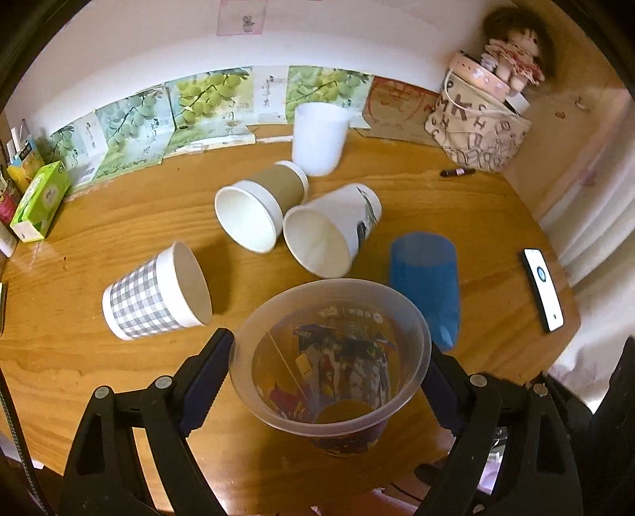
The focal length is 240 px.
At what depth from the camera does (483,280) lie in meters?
0.270

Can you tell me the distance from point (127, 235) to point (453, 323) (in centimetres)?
36.1

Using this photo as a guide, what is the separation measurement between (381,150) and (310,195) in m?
0.180

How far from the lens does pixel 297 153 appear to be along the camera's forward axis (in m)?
0.286

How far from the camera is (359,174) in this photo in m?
0.328

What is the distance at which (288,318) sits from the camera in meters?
0.115

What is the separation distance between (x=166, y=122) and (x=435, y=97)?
54.9 cm

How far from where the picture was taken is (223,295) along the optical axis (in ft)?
0.706

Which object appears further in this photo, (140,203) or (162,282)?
(140,203)

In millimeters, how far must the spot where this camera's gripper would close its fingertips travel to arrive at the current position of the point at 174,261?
109

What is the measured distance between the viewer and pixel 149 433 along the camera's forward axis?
0.142 feet

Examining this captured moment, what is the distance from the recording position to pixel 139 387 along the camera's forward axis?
0.514 ft

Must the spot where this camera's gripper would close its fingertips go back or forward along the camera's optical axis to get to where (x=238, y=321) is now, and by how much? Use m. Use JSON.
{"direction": "forward", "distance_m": 0.075}

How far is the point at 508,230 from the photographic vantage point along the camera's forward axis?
339 mm

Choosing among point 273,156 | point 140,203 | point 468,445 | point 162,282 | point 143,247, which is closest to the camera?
point 468,445

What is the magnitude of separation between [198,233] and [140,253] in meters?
0.075

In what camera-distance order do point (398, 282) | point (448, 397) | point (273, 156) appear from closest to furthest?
1. point (448, 397)
2. point (398, 282)
3. point (273, 156)

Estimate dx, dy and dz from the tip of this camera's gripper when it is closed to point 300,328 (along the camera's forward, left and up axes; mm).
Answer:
(-14, 8, 4)

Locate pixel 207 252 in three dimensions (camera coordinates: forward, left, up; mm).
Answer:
(235, 115, 14)

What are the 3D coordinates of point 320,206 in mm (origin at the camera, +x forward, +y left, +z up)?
(195, -2, 48)

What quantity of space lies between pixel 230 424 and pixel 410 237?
228 mm

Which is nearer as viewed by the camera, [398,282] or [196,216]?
[398,282]

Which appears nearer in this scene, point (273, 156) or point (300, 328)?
point (300, 328)

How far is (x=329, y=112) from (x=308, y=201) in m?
0.119

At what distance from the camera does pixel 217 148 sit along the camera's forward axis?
32.1cm

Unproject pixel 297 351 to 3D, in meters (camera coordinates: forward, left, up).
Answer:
(0.118, 0.010, -0.044)

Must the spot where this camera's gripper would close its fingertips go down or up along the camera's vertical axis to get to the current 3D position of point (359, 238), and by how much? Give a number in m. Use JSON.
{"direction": "up", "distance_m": 0.058}
